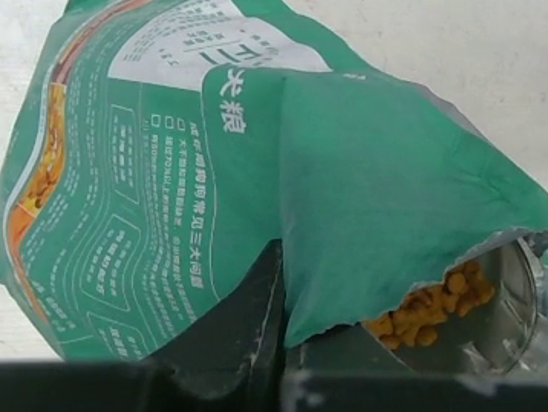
Measured in 3D, the distance from the point at (489, 97) to the point at (522, 0) is 9 centimetres.
Measured in 3D, the distance from the point at (326, 294) to the point at (406, 398) is 7 centimetres.
Measured in 3D, the distance from the point at (120, 276) to the point at (397, 392) is 16 centimetres.
The depth of the point at (522, 0) is 48 centimetres.
Of the point at (489, 97) and the point at (326, 294), the camera is farther from the point at (489, 97).
In the comparison between the point at (406, 398) and the point at (120, 276), the closer to the camera is the point at (406, 398).
Relative to the camera, the point at (502, 296) sits at a depth of 16 centimetres.
